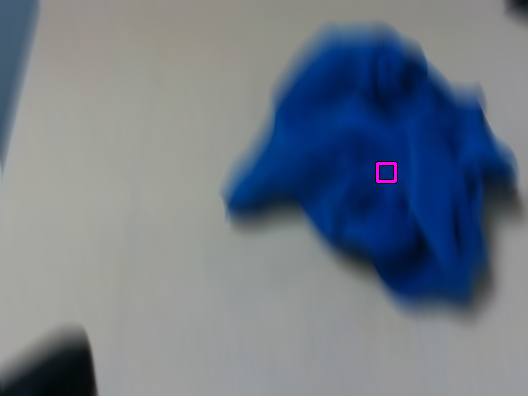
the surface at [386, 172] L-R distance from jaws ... 3 inches to the right
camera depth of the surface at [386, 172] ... 14 inches
